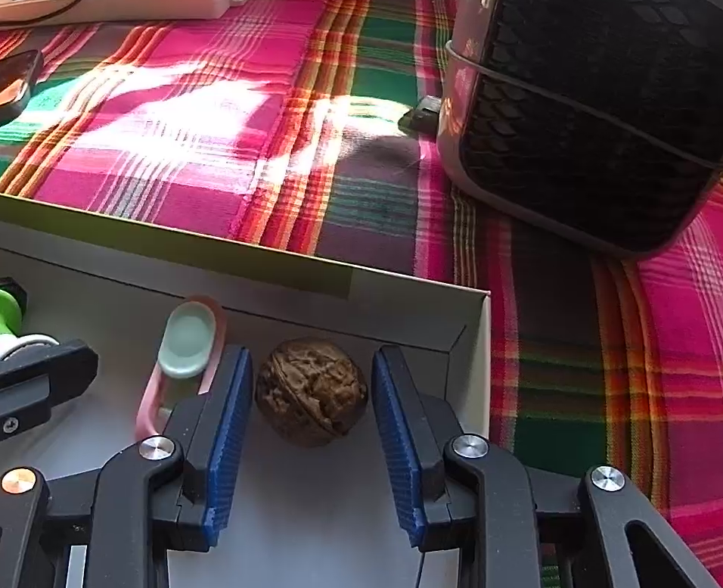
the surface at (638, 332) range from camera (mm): 165
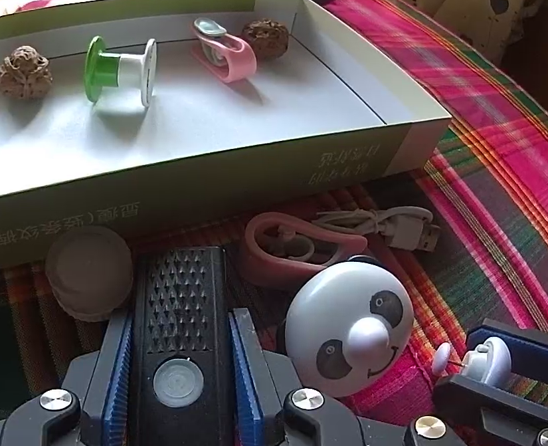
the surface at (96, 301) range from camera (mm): 110
